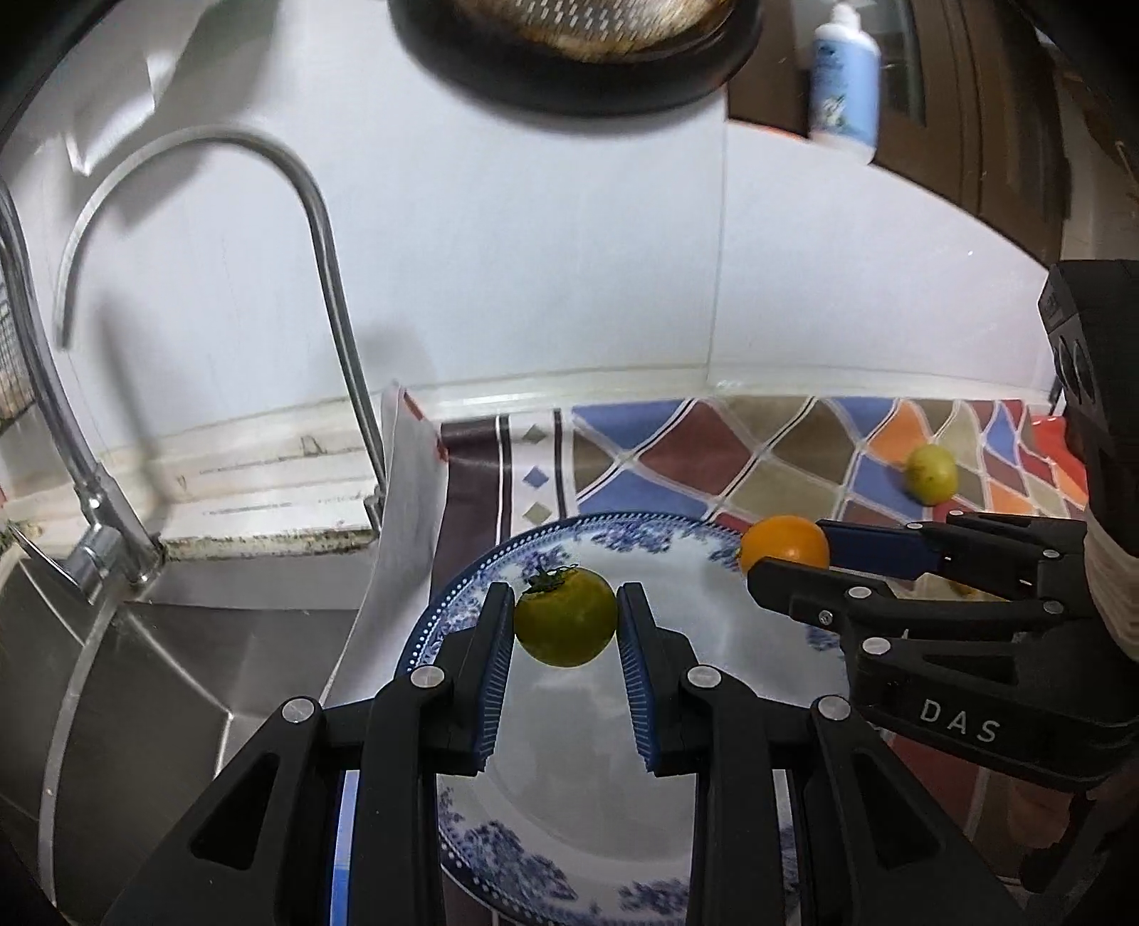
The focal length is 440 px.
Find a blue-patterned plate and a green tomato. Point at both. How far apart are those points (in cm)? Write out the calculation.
Blue-patterned plate: at (567, 834), depth ≈ 12.3 cm
Green tomato: at (567, 609), depth ≈ 10.7 cm
Offset across the image ≈ 9.7 cm
Depth offset = 12.3 - 10.7 = 1.6 cm
Straight-line distance = sqrt(offset across the image^2 + depth offset^2) = sqrt(9.7^2 + 1.6^2) = 9.8 cm
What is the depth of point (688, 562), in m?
0.225
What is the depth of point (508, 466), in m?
0.298
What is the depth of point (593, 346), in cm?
28.9
